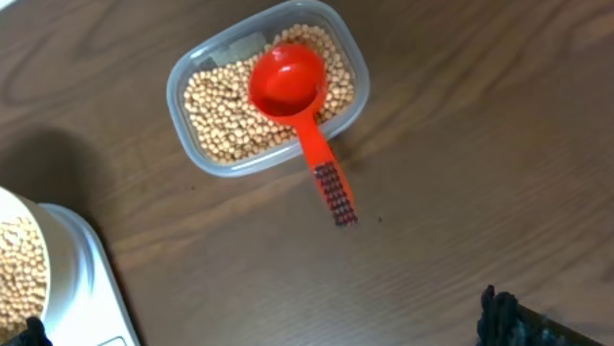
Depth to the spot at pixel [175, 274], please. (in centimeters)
That's 41.0cm.
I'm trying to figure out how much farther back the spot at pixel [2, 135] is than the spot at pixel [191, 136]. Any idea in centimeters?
9.2cm farther.
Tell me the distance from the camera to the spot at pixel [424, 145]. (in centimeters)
Maybe 41.0cm.
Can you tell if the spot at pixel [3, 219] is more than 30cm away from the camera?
yes
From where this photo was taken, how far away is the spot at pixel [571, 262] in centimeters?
38.3cm, roughly.
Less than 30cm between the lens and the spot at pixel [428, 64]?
no
